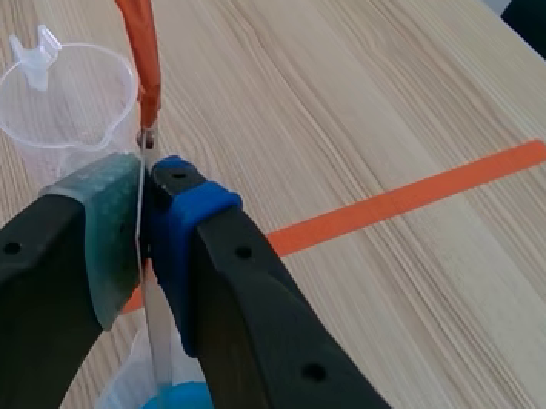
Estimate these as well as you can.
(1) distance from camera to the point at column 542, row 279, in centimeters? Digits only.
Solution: 42.3
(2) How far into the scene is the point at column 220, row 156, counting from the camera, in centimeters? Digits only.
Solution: 46.2
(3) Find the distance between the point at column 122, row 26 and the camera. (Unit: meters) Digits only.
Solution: 0.535
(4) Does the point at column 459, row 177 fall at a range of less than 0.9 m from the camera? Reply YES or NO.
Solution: YES
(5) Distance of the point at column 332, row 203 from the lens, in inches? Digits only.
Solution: 17.5
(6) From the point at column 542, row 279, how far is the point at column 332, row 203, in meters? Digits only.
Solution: 0.145
